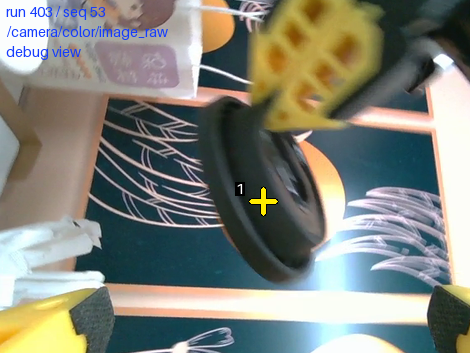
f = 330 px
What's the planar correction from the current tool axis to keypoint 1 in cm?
0.2 to the left, then 1.7 up

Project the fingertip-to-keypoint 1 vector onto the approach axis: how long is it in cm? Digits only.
3.0

